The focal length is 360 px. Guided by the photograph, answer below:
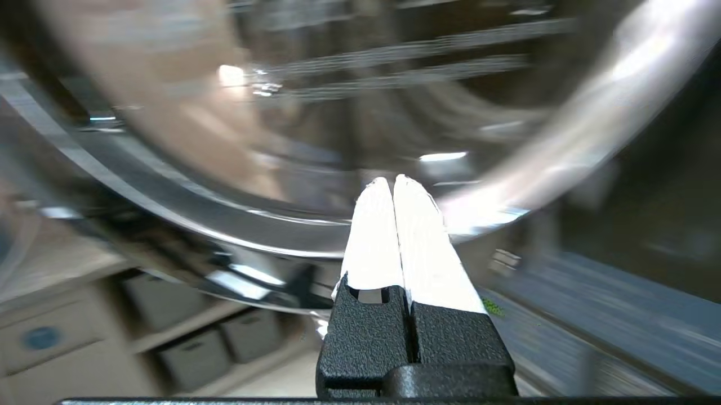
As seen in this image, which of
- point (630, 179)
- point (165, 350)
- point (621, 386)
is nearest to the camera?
point (630, 179)

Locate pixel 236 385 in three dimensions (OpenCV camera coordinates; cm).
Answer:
(-63.5, 92.0, 185.4)

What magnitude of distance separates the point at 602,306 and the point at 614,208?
111 mm

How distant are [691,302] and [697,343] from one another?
40 mm

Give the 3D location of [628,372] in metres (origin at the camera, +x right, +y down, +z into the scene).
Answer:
(0.279, 0.178, 0.383)

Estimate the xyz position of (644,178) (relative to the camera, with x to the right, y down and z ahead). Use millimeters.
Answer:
(238, -21, 308)

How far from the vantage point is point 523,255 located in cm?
43.9

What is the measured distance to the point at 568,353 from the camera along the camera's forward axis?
1.432ft

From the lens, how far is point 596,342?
400 millimetres

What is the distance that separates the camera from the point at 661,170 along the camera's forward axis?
29.6 cm

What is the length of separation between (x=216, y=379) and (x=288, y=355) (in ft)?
1.195

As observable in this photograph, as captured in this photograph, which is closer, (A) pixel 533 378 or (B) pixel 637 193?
(B) pixel 637 193

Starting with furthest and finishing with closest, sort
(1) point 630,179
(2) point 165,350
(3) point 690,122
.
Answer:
(2) point 165,350, (1) point 630,179, (3) point 690,122

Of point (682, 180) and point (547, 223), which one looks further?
point (547, 223)

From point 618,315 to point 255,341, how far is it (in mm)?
1783

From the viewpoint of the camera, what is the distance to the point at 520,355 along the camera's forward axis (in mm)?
506

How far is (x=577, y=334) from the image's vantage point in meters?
0.417

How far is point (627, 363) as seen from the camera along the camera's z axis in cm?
37.9

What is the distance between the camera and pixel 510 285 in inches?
18.68

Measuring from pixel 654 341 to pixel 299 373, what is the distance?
171.3 cm

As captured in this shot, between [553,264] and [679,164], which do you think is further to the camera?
[553,264]

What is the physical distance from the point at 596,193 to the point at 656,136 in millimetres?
71

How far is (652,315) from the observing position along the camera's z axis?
339 mm
